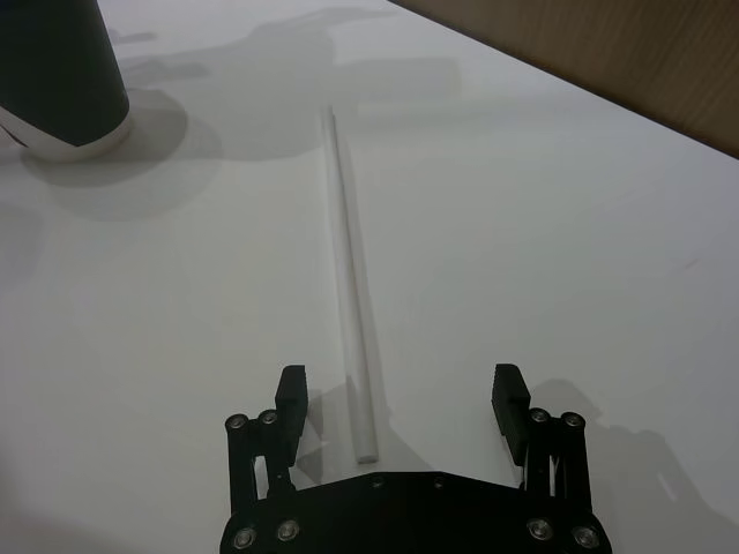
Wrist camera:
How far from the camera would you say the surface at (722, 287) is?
around 22.5 centimeters
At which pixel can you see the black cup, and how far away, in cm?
(58, 69), 21.7 centimeters
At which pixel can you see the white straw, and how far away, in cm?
(345, 277), 22.1 centimeters
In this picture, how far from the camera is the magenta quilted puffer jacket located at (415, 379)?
I can't find the magenta quilted puffer jacket in this picture.
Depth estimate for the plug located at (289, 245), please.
I can't answer that: there isn't a plug in the photo.
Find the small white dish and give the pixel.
No small white dish in view, so I can't say.
